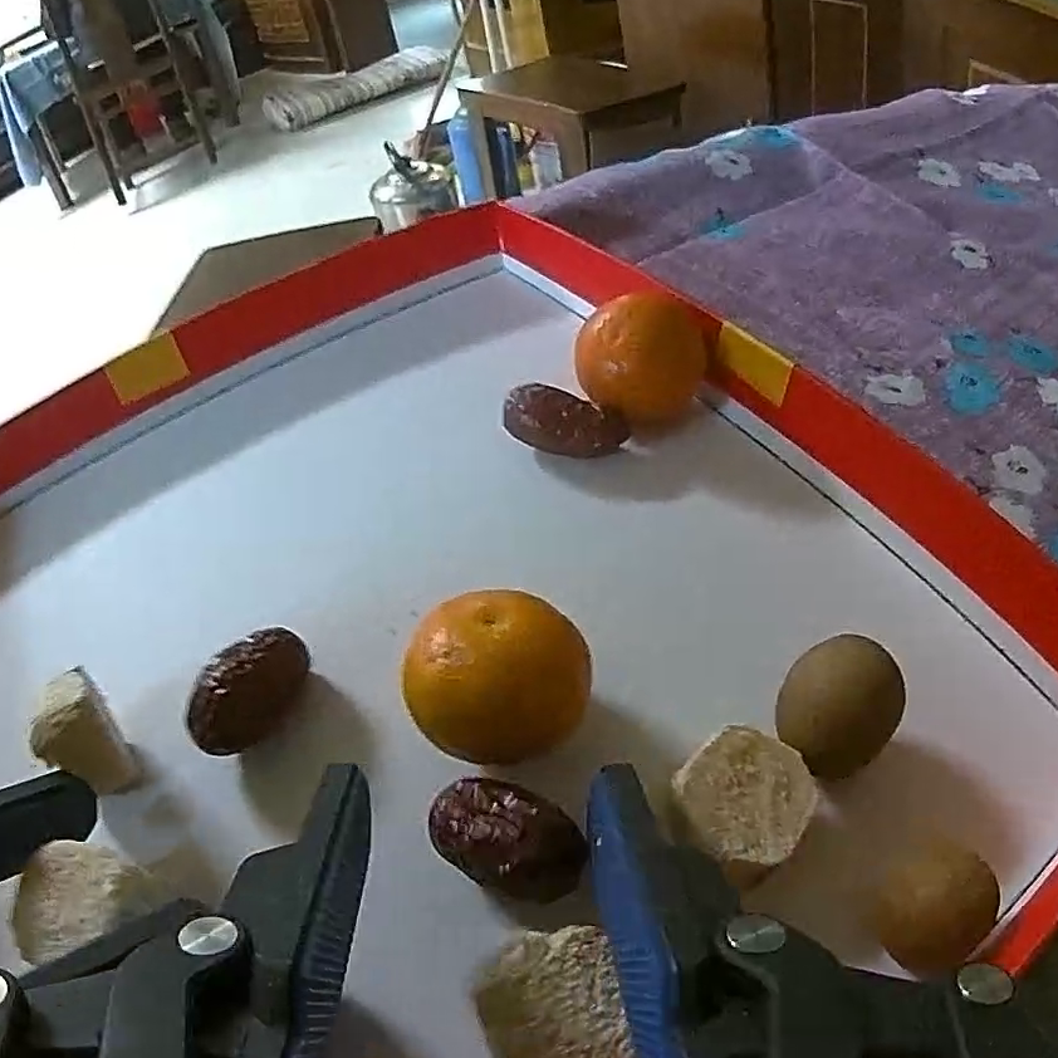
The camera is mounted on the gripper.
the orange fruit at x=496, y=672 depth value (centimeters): 12.8
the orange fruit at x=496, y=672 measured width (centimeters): 3.3
